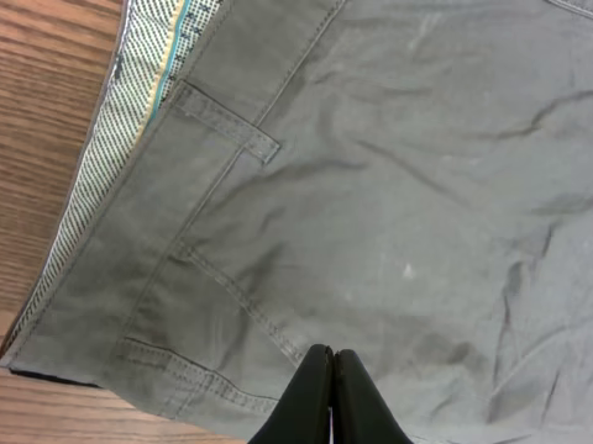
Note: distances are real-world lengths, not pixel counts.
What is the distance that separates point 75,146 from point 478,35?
0.192m

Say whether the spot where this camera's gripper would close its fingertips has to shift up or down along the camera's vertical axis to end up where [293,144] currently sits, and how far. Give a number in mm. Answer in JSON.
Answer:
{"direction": "up", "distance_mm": 69}

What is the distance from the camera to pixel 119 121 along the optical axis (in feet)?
0.619

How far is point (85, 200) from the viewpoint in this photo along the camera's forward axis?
0.196 m

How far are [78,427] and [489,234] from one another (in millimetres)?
252

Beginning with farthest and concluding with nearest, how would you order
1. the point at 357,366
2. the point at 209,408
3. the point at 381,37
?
the point at 209,408, the point at 381,37, the point at 357,366

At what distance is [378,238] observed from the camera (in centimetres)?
20.4

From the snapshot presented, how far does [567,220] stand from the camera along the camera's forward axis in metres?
0.206

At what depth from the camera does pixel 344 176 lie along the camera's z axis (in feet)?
0.627

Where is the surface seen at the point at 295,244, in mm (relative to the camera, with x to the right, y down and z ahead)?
(0, 11, 201)

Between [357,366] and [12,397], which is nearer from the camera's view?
[357,366]

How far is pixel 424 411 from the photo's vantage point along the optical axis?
22.9 centimetres

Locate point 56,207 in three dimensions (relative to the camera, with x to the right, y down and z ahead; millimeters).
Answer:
(-112, -7, 198)

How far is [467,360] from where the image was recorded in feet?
0.739

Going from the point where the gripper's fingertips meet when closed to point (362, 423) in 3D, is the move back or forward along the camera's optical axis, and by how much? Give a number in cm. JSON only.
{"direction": "back", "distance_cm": 3.6}

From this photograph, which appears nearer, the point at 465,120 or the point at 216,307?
the point at 465,120

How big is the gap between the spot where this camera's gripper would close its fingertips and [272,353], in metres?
0.125

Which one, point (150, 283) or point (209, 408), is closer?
point (150, 283)

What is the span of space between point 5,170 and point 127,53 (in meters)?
0.076

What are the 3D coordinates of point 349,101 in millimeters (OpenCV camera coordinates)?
(24, -55, 182)

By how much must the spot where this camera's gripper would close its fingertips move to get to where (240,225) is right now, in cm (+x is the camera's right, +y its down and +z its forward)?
(-3.5, -3.3, 10.1)

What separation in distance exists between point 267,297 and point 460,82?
14.2 cm

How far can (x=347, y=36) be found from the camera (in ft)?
0.580

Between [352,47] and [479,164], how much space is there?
3.33 inches

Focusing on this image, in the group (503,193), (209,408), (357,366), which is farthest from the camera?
(209,408)

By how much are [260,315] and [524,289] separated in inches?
5.92

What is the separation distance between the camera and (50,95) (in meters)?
0.183
